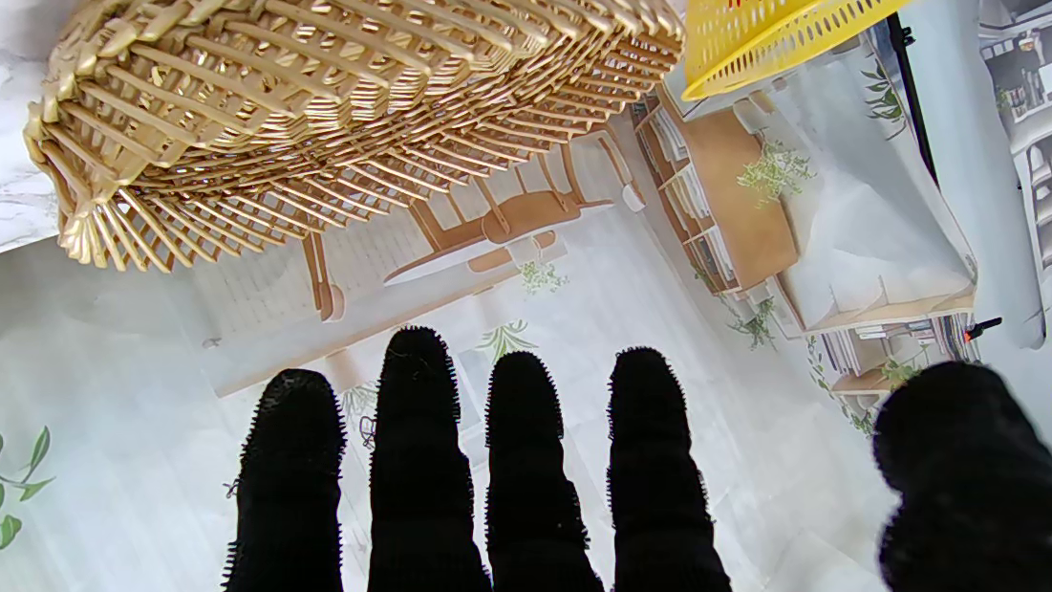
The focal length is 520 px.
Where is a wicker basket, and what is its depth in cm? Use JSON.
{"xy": [257, 112], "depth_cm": 16.2}
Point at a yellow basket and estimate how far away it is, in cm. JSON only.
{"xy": [762, 28], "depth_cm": 31.4}
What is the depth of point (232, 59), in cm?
16.1
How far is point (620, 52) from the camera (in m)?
0.309
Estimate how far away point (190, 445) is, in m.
0.582
